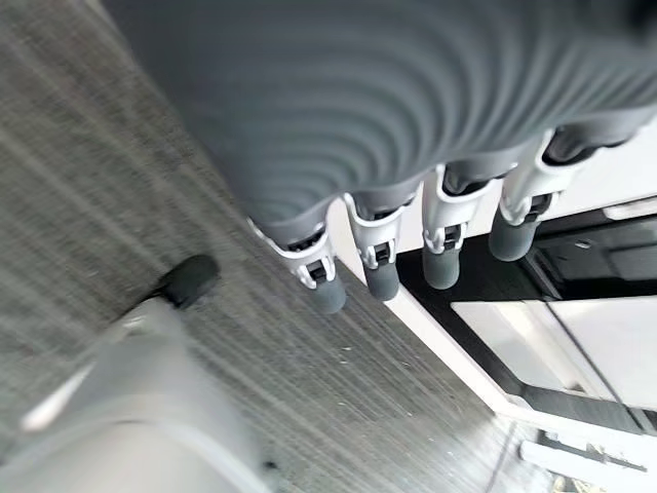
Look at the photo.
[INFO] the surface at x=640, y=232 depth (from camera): 38.5 centimeters
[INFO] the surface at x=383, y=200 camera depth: 8.5 centimeters
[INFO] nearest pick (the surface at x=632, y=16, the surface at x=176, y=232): the surface at x=632, y=16
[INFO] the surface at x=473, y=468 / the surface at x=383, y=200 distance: 133.4 centimeters
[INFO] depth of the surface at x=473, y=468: 111.3 centimeters
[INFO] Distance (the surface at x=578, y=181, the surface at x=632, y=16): 42.6 centimeters
